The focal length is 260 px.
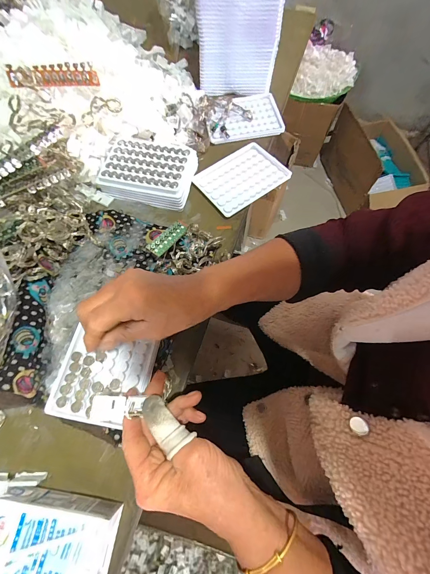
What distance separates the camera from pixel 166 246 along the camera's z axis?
1.116 ft

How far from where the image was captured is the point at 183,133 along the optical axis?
43.8 cm

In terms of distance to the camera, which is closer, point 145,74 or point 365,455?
point 365,455

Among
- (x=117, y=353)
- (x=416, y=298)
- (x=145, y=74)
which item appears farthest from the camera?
(x=145, y=74)

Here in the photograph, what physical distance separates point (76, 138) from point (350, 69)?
119.0 cm

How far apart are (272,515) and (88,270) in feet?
1.099

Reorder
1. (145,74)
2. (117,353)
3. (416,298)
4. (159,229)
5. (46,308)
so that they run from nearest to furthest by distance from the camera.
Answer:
(416,298) → (117,353) → (46,308) → (159,229) → (145,74)

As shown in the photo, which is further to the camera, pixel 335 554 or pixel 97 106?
pixel 97 106

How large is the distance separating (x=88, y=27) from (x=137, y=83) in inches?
5.46

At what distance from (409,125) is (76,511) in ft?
5.820

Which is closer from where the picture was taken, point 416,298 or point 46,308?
point 416,298

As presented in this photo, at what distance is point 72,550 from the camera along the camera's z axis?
21.6 centimetres

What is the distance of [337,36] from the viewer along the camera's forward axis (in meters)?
1.061

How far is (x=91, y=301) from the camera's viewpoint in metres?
0.243

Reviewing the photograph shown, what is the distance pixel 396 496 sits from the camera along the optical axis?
19.1 centimetres

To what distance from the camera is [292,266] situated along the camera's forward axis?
30.1cm

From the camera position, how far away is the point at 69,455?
28.1 cm

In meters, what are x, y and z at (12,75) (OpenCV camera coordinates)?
(-0.263, -0.275, 0.339)

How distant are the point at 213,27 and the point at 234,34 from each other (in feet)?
0.113

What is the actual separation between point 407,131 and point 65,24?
1.507 metres

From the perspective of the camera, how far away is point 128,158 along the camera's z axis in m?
0.394

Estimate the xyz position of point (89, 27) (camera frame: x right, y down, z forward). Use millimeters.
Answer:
(-215, -443, 447)

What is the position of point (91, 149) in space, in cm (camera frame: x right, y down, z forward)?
(-18.9, -21.0, 40.0)
